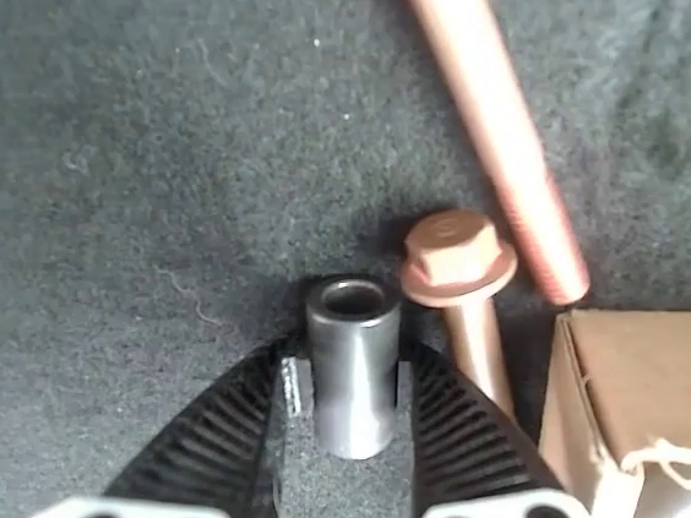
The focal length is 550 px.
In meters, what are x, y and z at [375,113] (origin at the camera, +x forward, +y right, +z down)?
(0.112, 0.006, -0.029)

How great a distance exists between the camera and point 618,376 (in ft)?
0.393

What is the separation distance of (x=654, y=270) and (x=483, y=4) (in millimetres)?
73

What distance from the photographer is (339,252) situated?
0.423 ft

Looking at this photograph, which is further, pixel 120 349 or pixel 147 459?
pixel 120 349

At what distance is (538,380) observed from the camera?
0.475 feet

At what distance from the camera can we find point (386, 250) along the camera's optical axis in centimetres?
12.8

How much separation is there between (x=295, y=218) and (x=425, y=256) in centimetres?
3.1

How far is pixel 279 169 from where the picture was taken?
119 mm

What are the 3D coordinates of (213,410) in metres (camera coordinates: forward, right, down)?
(0.101, -0.024, 0.027)

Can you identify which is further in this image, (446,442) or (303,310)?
(303,310)

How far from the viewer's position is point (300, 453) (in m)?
0.161

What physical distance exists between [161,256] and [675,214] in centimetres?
11.6

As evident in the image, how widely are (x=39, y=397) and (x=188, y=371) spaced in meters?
0.043

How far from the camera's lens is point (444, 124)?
0.370 ft

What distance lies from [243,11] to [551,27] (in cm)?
5.8

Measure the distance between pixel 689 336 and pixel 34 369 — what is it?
0.163 meters

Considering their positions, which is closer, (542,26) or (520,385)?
(542,26)

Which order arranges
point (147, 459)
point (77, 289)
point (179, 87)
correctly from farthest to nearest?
point (77, 289)
point (179, 87)
point (147, 459)

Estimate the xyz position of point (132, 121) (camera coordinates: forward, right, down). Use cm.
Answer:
(11.5, -4.4, -2.8)

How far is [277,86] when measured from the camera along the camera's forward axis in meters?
0.111

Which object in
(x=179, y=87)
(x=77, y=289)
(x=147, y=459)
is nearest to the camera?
(x=147, y=459)

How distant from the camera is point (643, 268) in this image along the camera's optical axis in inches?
5.03
